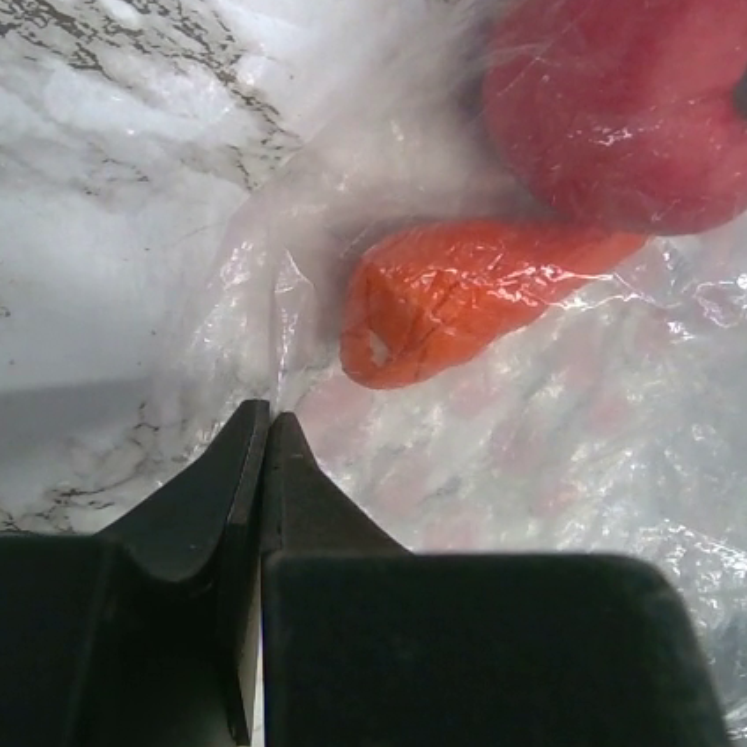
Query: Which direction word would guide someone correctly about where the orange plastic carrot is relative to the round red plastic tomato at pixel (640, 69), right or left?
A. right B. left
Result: B
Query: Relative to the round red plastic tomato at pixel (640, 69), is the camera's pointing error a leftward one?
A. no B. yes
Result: B
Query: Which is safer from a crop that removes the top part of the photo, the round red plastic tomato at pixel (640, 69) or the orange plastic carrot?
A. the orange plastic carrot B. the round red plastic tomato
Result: A
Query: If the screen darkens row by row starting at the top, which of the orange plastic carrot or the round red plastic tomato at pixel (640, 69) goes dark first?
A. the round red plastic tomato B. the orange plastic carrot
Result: A
